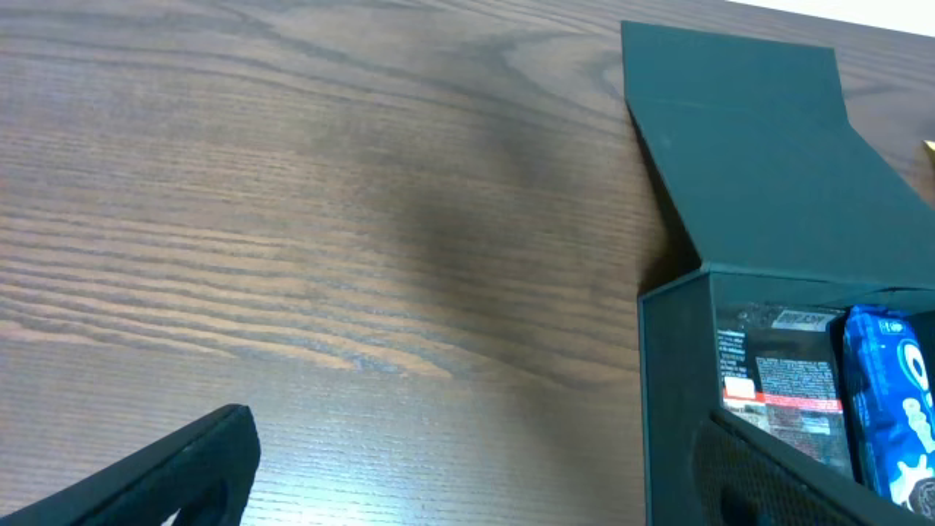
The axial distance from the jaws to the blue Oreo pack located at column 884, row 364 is 0.174m.
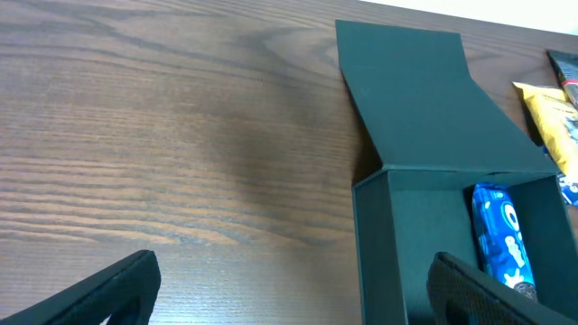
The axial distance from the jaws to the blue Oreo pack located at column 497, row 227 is 0.184m.
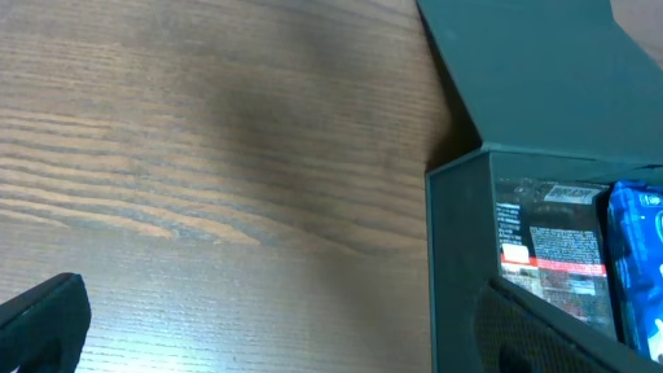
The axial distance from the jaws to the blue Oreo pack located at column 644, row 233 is 0.175m.
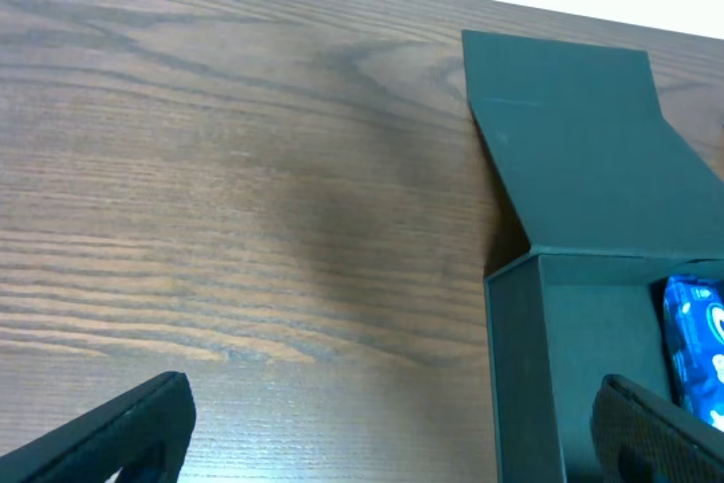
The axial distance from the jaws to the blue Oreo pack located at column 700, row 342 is 0.180m.
